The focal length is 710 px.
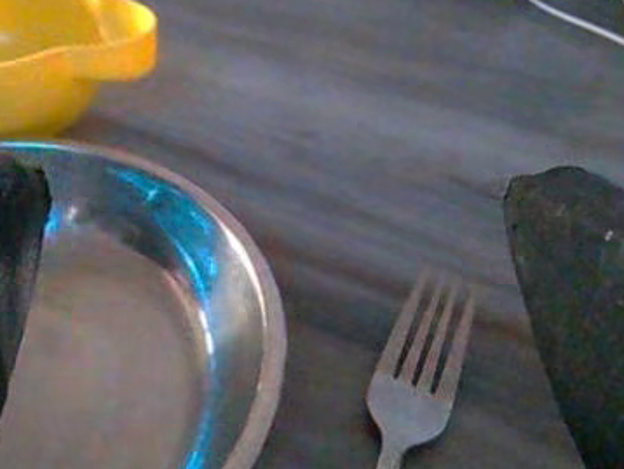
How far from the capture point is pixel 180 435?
18.3cm

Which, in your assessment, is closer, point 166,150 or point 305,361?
point 305,361

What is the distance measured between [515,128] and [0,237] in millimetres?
291

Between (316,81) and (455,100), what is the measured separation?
68 mm

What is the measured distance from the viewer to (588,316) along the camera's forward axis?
82mm

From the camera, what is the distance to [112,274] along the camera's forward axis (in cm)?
21.9

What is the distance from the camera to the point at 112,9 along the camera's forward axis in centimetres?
26.3

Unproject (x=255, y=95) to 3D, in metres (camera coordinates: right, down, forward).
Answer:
(-0.027, -0.066, 0.327)

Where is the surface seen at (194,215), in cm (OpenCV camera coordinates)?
(-3.6, -0.6, 21.3)

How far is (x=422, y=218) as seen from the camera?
0.27 metres

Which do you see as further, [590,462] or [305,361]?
[305,361]

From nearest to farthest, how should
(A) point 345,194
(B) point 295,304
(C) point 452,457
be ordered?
(C) point 452,457
(B) point 295,304
(A) point 345,194

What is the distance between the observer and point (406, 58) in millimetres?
376

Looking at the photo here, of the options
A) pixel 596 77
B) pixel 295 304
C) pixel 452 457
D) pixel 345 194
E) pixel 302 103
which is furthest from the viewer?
pixel 596 77

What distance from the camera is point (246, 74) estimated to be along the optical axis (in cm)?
34.1

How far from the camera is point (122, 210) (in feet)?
0.74

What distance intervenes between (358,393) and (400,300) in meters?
0.04

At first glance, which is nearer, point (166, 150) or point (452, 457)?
point (452, 457)

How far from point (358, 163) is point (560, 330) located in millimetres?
212

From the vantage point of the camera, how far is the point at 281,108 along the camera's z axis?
32.1cm

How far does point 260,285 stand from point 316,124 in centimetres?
13.8

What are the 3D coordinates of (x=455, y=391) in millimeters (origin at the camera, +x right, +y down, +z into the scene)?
(40, 44, 212)

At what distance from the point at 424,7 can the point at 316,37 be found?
85 millimetres
